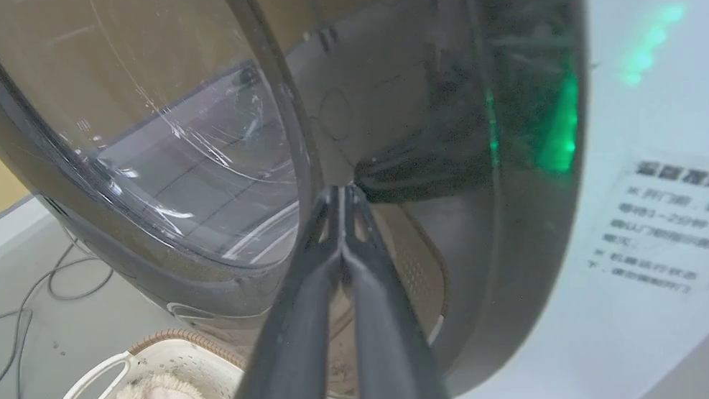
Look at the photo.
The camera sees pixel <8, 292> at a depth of 74.7 cm.
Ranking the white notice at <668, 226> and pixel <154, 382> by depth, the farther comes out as pixel <154, 382>.
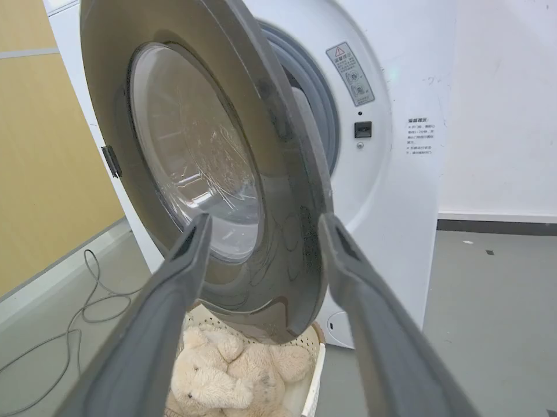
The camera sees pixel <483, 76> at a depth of 72.7 cm.
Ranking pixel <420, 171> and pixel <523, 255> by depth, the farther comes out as pixel <523, 255>.
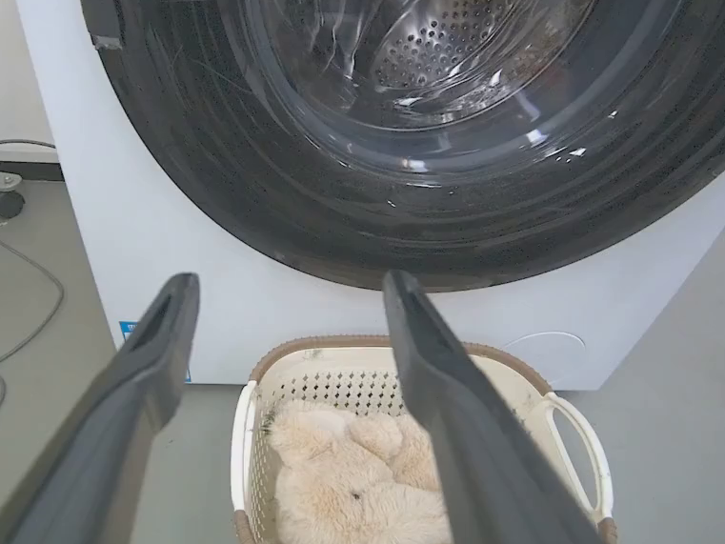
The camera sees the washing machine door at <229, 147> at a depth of 34.3 cm.
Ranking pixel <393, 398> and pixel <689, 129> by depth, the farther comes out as pixel <393, 398>.
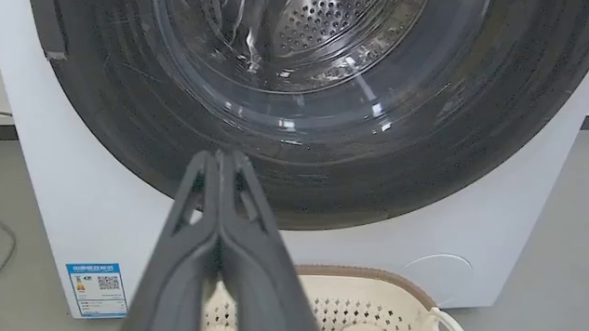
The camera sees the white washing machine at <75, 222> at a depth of 52.8 cm.
